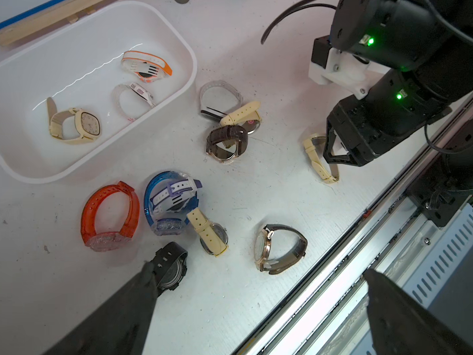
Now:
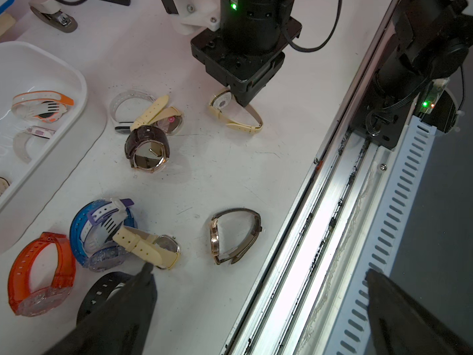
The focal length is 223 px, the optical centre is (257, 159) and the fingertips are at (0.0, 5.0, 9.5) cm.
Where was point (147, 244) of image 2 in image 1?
[211, 231]
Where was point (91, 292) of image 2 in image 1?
[158, 255]
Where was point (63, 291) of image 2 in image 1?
[125, 240]
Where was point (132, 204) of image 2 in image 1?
[201, 187]
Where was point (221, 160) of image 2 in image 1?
[283, 175]
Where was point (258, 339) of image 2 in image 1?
[273, 348]
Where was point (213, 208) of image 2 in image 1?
[265, 216]
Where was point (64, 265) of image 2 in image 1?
[132, 218]
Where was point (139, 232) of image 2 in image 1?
[205, 218]
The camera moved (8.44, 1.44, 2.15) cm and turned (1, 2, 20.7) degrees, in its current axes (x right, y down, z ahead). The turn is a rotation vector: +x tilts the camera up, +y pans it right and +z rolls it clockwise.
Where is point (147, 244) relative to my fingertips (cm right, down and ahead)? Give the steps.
Match in image 1: (211, 231)
Lens distortion: small
Corrected for the turn = (211, 231) rotated by (-1, -2, -20.7) degrees = (232, 249)
Shift in x = 232 - 147 = 85 px
Pixels from centre = 232 - 257 = -25 px
Depth = (focal length * move right - pixels from centre * move ahead) / shift = (223 * 8.44 - (-25) * 2.15) / 85 = (1882.12 - (-53.75)) / 85 = 1935.87 / 85 = 22.8 cm
Right of the camera ~ -11.3 cm
Down from the camera ~ 8.1 cm
From the fingertips = (right, down, depth) - fingertips = (-11.3, 8.1, 22.8) - (0.0, 5.0, 9.5) = (-11.3, 3.1, 13.3) cm
Between the fingers? no
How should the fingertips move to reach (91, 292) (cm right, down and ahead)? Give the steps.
Match in image 1: (158, 255)
Lens distortion: small
Corrected for the turn = (158, 255) rotated by (-1, -2, -20.7) degrees = (190, 292)
Shift in x = 190 - 91 = 99 px
Pixels from centre = 190 - 257 = -67 px
Depth = (focal length * move right - pixels from centre * move ahead) / shift = (223 * 8.44 - (-67) * 2.15) / 99 = (1882.12 - (-144.05)) / 99 = 2026.17 / 99 = 20.5 cm
Right of the camera ~ -15.4 cm
Down from the camera ~ 11.5 cm
From the fingertips = (right, down, depth) - fingertips = (-15.4, 11.5, 20.5) - (0.0, 5.0, 9.5) = (-15.4, 6.5, 11.0) cm
Between the fingers? no
